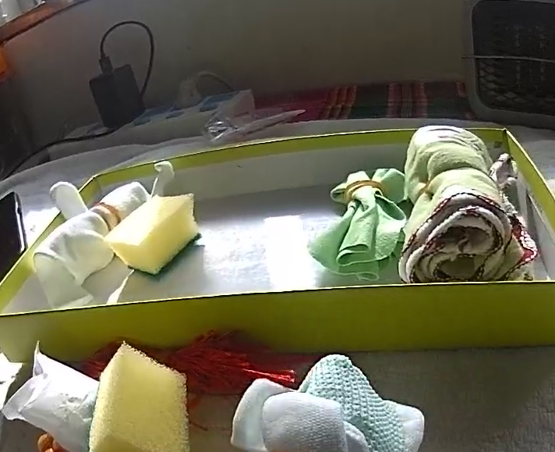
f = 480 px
The point at (118, 231) and the point at (359, 50): which is further from the camera? The point at (359, 50)
In terms of distance from the camera, does the point at (379, 133) exceed the point at (174, 8)? No
Depth reading at the point at (501, 433) in cm? Approximately 14 centimetres
Any idea how far the point at (459, 287) is from the point at (379, 133) in cm? Approximately 15 centimetres
What depth does the camera see the point at (26, 254) at in cm? Approximately 25 centimetres
Range to the point at (459, 287) in cm? Approximately 15 centimetres
Between the point at (359, 50) and the point at (26, 254), how far is it in cm? Approximately 43 centimetres
